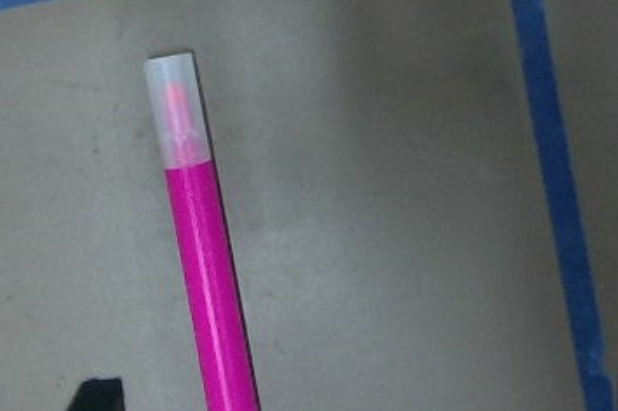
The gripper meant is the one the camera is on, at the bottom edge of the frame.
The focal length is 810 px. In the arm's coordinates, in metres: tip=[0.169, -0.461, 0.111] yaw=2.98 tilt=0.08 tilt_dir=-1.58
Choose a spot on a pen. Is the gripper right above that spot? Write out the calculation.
Pen: at (208, 284)
Spot straight below the gripper: (348, 268)
Gap right in the picture ~ -0.045 m
Gap up in the picture ~ -0.002 m
Picture right, in the arm's axes = (cos(yaw), sin(yaw)) = (cos(2.98), sin(2.98)) = (-0.987, 0.161)
Picture up, in the arm's axes = (-sin(yaw), cos(yaw)) = (-0.161, -0.987)
Move = gap right * picture right + gap up * picture up = -0.045 * (-0.987, 0.161) + (-0.002) * (-0.161, -0.987) = (0.045, -0.005) m
New position = tip + move = (0.169, -0.461) + (0.045, -0.005) = (0.214, -0.466) m
Length of the move = sqrt(0.045**2 + (-0.005)**2) = 0.045 m
Lined up (within 0.02 m)? 0.045 >= 0.02, so no
